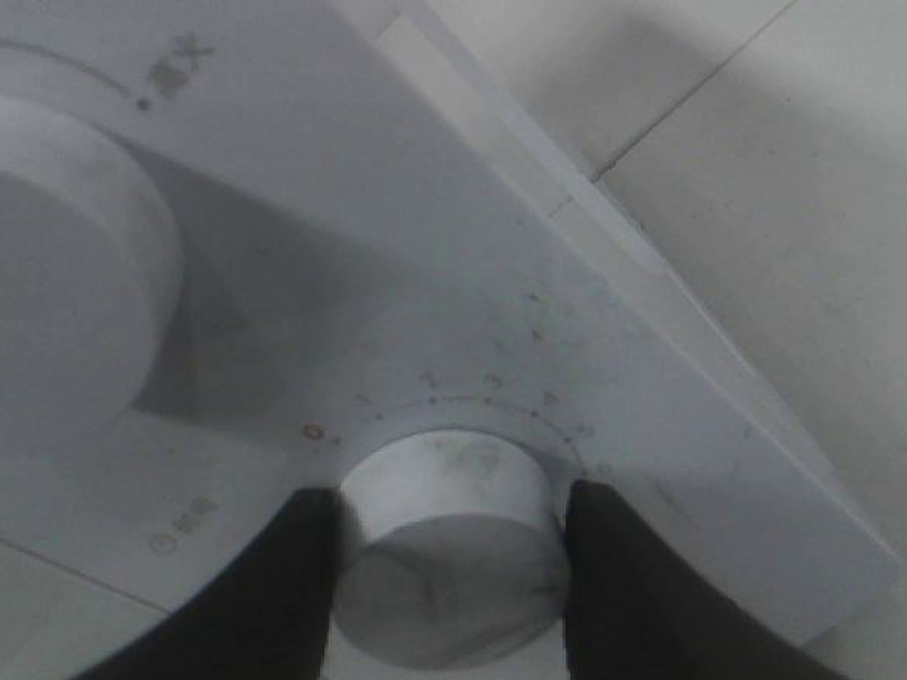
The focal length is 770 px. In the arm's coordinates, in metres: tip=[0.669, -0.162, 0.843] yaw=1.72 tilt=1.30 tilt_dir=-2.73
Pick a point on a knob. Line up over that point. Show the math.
Knob: pixel (68, 257)
Where the gripper would land: (447, 538)
Error right in the image: about 0.010 m, ignoring height (the point only appears left of the landing spot because of the viewpoint)
Error up in the image: about -0.002 m
Image right, in the arm's axes = (cos(yaw), sin(yaw)) = (cos(1.72), sin(1.72)) = (-0.149, 0.989)
Image up, in the arm's axes = (-sin(yaw), cos(yaw)) = (-0.989, -0.149)
Move = error right * image right + error up * image up = 0.010 * (-0.149, 0.989) + (-0.002) * (-0.989, -0.149) = (0.000, 0.010) m
Goal = tip + move = (0.669, -0.162) + (0.000, 0.010) = (0.669, -0.152) m
Length of the move = sqrt(0.000^2 + 0.010^2) = 0.010 m
Lined up already (within 0.02 m)? 0.010 < 0.02, so yes
